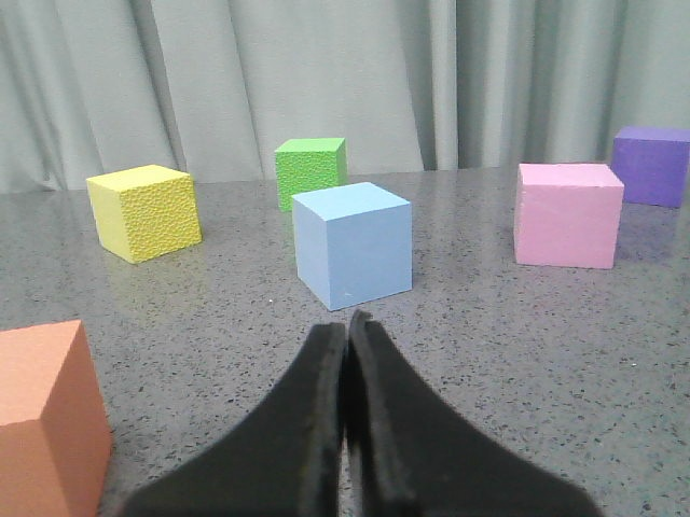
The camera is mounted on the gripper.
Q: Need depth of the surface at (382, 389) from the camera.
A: 8.7 centimeters
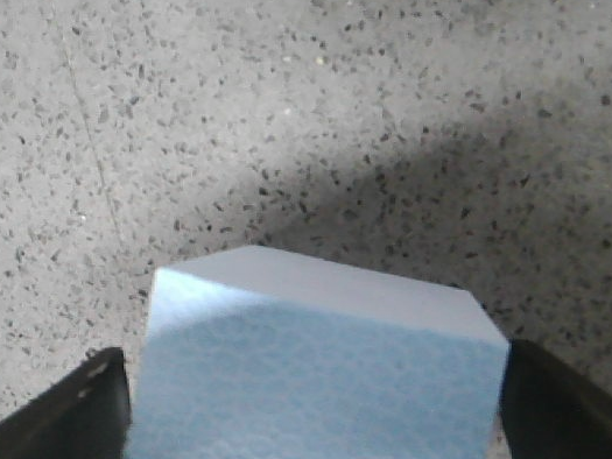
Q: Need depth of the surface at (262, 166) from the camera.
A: 15.7 centimeters
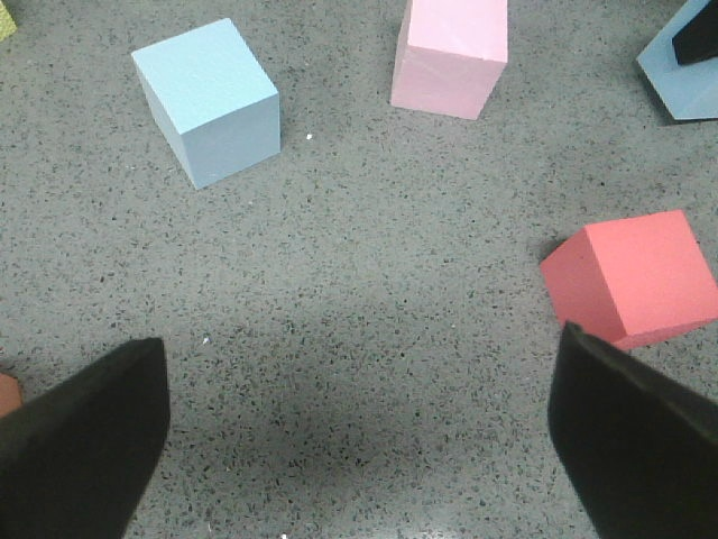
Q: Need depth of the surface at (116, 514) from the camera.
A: 8.2 centimeters
